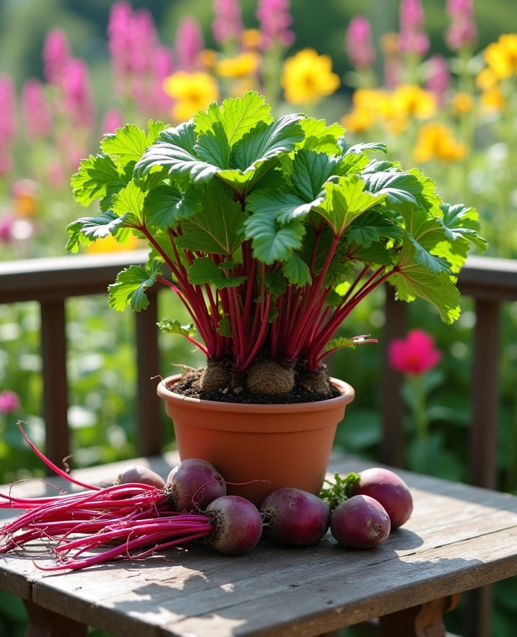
Query: Confirm or deny: the harvested beet near (x=294, y=516) is wider than 0.4 feet. Write 1 for yes and 0 for no.
Result: 0
